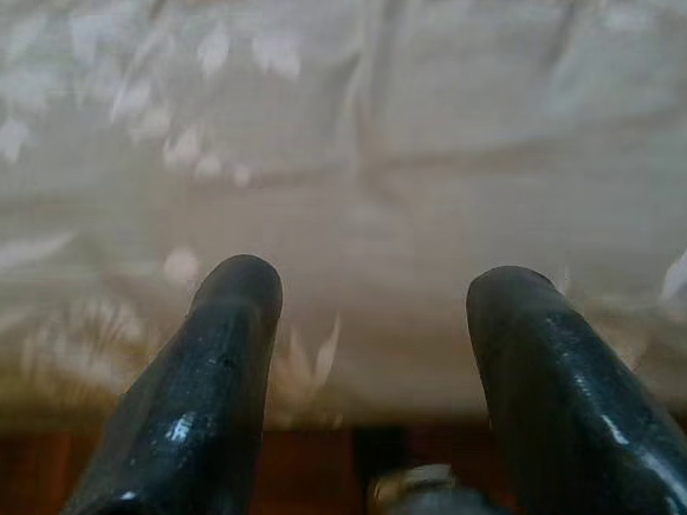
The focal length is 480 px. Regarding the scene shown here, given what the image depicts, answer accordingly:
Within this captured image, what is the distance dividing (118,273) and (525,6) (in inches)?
11.09

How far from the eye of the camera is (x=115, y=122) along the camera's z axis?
0.27m

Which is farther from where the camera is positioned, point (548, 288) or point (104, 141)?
point (104, 141)

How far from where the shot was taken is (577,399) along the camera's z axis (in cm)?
6.1

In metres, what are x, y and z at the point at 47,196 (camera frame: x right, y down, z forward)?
(-0.164, -0.034, 0.262)

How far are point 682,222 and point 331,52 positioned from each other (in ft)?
0.71

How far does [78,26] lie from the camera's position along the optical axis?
0.28 m

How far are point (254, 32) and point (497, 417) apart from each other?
0.27m

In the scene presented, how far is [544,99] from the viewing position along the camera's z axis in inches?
10.70

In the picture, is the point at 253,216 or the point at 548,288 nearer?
the point at 548,288

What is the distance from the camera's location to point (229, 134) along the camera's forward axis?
0.27 meters

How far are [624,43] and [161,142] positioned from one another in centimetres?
27.6

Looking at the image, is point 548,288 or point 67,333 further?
point 67,333

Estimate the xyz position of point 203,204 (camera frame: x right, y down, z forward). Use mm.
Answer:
(-77, -29, 260)

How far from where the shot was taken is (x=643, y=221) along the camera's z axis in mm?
256

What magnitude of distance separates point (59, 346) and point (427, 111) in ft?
0.80

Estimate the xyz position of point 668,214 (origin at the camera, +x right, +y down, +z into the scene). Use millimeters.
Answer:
(175, -23, 257)

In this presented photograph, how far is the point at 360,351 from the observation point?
0.26m

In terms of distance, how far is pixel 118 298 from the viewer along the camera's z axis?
25.5cm

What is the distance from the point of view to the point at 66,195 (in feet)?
0.86

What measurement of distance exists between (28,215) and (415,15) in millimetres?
249
